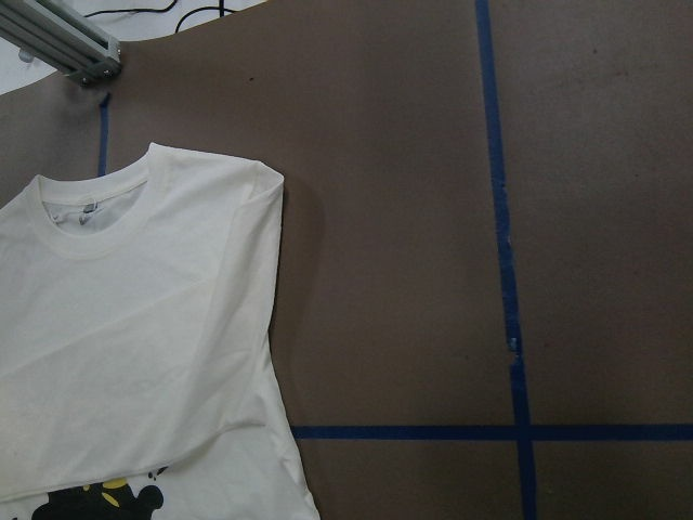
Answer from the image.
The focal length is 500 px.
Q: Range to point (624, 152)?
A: Roughly 34.5 cm.
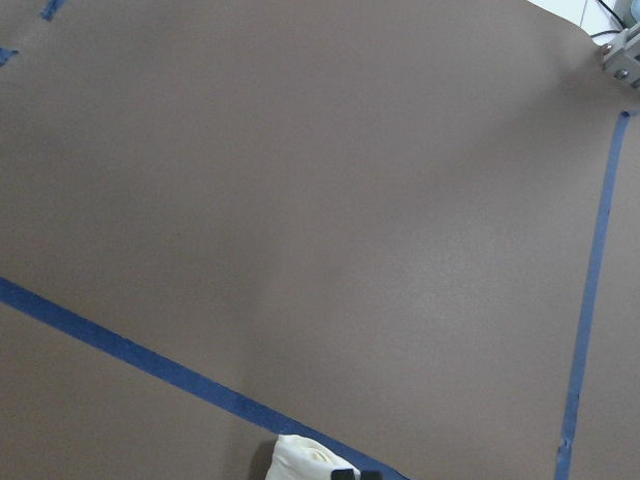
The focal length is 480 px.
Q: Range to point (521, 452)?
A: Roughly 28.0 cm.
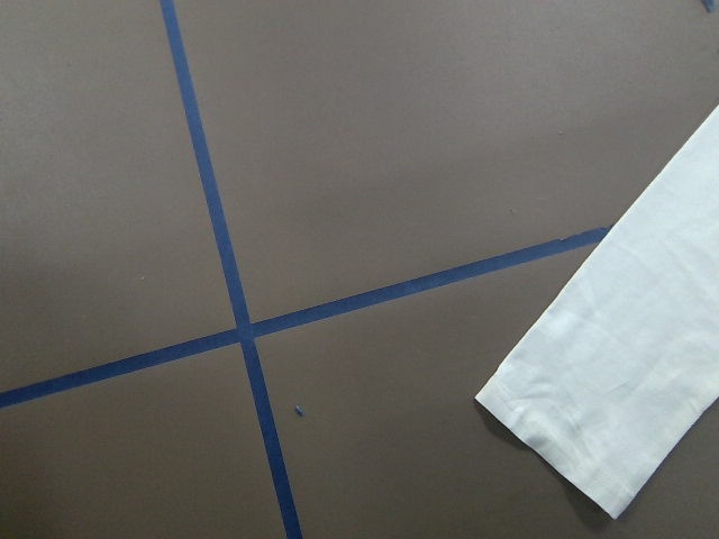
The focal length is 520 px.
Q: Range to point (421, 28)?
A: Roughly 39.3 cm.
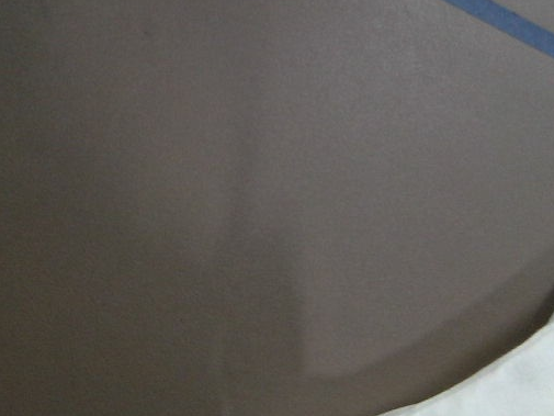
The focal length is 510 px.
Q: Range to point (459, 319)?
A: Roughly 20.2 cm.
